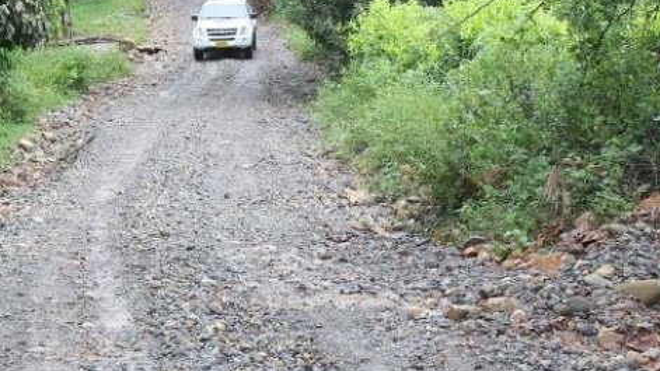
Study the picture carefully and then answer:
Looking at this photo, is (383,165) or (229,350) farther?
(383,165)

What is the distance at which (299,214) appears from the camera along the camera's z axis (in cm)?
1156

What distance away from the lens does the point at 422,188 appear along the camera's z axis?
38.4 ft

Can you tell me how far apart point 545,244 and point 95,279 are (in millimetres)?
3831

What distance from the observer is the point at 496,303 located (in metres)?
8.02

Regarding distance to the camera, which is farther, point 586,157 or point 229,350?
point 586,157

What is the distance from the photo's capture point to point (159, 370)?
698 cm

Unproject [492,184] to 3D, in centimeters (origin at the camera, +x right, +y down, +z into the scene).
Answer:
(154, -1, 1029)

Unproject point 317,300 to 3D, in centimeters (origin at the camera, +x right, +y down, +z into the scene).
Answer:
(-10, 92, 849)

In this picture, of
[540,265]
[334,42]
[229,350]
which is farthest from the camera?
[334,42]

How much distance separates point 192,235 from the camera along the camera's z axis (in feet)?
34.5

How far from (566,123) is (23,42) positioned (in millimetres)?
9022

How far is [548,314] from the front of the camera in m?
7.67

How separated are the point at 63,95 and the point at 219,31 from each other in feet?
28.7

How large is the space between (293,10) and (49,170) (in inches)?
367

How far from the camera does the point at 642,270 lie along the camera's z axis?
7895mm

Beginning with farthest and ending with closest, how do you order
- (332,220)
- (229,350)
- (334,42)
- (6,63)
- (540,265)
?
(334,42) > (6,63) > (332,220) > (540,265) > (229,350)

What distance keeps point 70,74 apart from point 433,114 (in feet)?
35.5

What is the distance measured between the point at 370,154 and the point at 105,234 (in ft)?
14.5

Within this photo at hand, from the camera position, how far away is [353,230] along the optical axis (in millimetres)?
10816

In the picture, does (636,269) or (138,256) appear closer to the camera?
(636,269)

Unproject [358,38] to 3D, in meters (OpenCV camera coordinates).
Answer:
(0.49, -2.61, 19.10)

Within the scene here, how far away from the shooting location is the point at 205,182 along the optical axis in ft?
43.7
